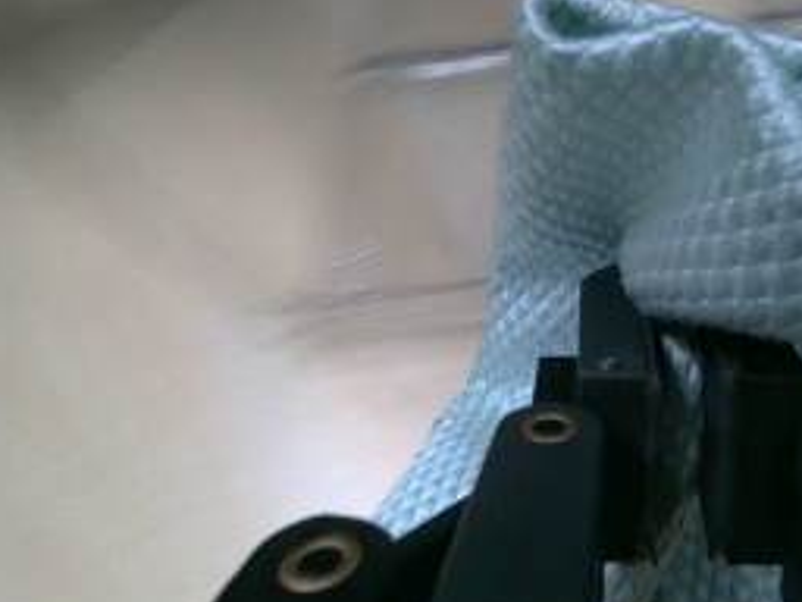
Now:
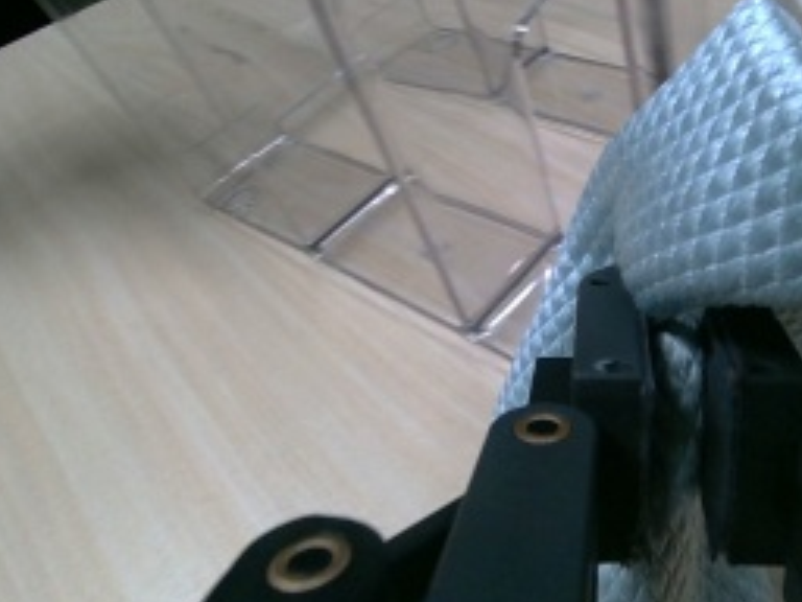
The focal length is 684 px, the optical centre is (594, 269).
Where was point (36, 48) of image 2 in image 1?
out of view
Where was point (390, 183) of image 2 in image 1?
hidden
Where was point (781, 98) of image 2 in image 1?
moved
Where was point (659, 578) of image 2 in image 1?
moved
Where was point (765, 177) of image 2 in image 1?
moved
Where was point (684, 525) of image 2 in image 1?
moved
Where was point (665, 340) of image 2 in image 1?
moved
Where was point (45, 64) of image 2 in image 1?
out of view
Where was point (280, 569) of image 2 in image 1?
on the gripper
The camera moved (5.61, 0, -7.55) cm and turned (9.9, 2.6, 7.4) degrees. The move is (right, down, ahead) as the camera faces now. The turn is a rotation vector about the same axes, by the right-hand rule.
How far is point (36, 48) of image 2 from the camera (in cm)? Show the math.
Match in image 1: out of view, so can't triangulate
Depth ≈ 44.0 cm
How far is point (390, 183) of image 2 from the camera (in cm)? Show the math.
Match in image 1: hidden, so can't triangulate
Depth ≈ 27.4 cm
